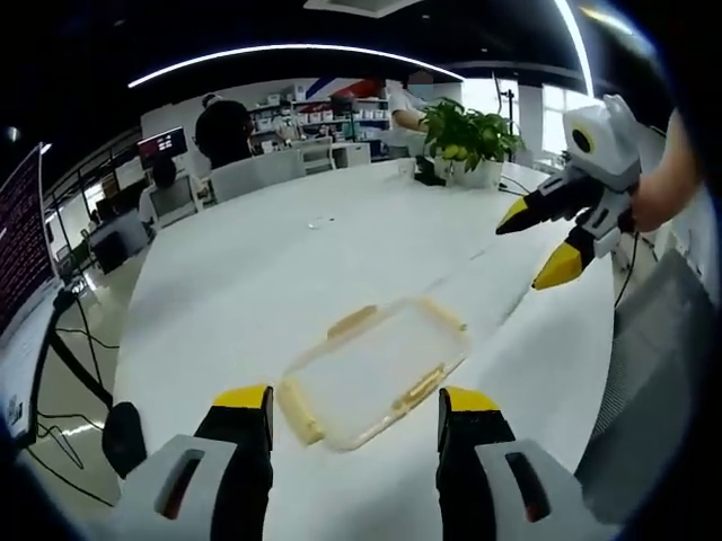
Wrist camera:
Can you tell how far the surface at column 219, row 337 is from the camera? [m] 0.263 m
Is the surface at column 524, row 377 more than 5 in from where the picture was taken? yes
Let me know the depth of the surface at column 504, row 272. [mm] 325 mm
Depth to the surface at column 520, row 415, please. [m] 0.152 m
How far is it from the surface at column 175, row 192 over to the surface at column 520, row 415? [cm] 212.7 cm
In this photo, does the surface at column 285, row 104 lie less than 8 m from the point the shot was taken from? yes
